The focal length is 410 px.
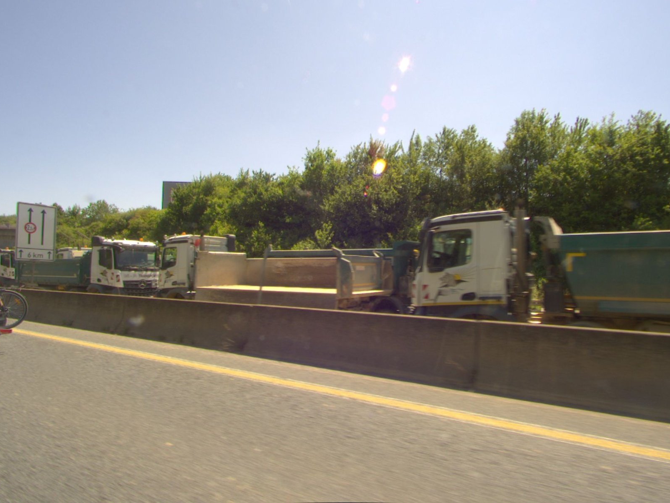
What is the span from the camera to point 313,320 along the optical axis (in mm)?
6649

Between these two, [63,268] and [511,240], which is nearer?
[511,240]

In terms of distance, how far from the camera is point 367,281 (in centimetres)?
1246

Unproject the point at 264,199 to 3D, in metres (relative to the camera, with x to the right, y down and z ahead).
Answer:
(-7.29, -5.13, 42.66)

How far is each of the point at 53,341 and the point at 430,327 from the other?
7393 millimetres

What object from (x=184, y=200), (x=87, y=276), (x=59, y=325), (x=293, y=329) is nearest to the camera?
(x=293, y=329)

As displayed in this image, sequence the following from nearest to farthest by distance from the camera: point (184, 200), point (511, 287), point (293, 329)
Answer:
point (293, 329), point (511, 287), point (184, 200)

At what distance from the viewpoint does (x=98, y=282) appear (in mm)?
17683

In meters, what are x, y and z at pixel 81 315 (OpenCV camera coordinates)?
(-6.41, 1.54, 10.49)

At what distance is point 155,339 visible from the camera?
8377 mm

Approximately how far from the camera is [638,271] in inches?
256

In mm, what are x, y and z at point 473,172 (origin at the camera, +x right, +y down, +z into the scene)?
(11110, -6107, 32932)

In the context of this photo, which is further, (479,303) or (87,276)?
(87,276)

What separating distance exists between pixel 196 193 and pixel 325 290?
4887 centimetres

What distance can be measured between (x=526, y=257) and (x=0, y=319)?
9295 millimetres

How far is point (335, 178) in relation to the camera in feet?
140

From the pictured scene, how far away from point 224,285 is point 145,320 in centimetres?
623

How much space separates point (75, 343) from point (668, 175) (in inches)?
1239

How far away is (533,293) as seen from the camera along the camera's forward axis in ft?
29.6

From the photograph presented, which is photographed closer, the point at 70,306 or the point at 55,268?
the point at 70,306

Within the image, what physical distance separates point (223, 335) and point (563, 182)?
26.9 meters

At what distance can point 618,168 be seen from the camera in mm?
26822

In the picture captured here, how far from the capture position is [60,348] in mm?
7491
